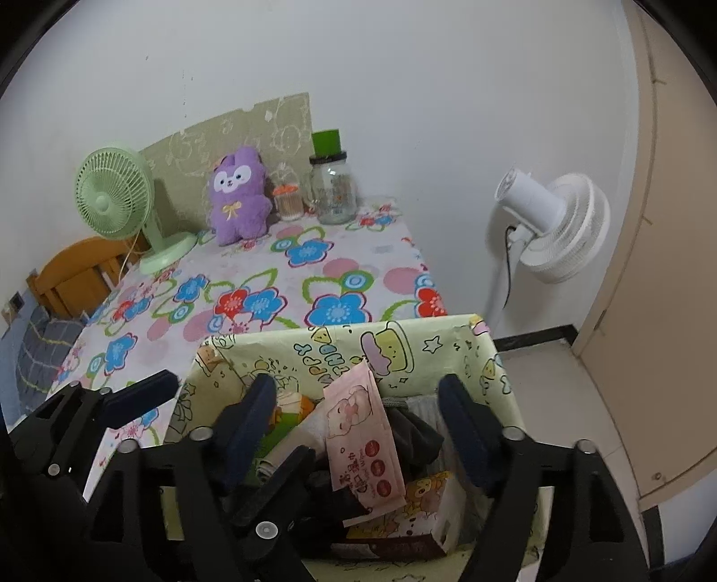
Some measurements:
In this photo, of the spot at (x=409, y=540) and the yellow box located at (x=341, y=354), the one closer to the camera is the spot at (x=409, y=540).
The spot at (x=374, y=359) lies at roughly seven inches from the camera.
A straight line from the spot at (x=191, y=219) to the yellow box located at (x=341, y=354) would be twenty-six inches long.
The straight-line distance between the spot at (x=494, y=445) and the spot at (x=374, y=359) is five inches.
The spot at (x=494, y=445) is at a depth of three inches.
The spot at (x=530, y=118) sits nineteen inches from the camera.
